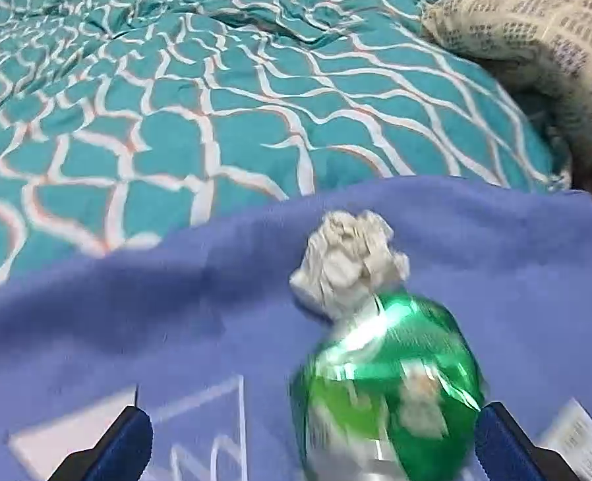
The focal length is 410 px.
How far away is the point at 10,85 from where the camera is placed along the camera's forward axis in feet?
1.724

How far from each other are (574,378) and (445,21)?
0.582 m

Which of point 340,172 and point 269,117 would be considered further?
point 269,117

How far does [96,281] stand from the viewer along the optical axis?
0.732 ft

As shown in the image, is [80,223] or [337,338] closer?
[337,338]

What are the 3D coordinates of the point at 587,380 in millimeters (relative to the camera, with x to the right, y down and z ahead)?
(214, 95, 227)

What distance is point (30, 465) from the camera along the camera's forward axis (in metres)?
0.169

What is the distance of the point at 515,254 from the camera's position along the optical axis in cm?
30.9

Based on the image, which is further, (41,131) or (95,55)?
(95,55)

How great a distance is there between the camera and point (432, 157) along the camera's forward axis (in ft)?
1.277

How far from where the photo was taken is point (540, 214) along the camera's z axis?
331 mm

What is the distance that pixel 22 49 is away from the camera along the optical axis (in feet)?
2.082

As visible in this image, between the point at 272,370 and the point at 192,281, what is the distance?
7.3 centimetres

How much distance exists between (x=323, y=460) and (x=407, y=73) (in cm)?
50.0

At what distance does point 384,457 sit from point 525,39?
532mm

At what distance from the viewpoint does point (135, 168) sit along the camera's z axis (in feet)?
1.233

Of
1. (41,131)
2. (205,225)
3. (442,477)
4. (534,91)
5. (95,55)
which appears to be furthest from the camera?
(95,55)

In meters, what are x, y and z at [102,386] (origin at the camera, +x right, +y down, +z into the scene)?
(-0.118, 0.083, 0.212)

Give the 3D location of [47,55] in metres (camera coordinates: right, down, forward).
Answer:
(-0.504, -0.398, 0.654)

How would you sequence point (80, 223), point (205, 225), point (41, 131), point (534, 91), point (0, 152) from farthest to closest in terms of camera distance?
point (534, 91), point (41, 131), point (0, 152), point (80, 223), point (205, 225)

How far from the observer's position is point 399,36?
59.5 cm

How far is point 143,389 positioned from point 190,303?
0.199 feet

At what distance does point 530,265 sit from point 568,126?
1.080 feet
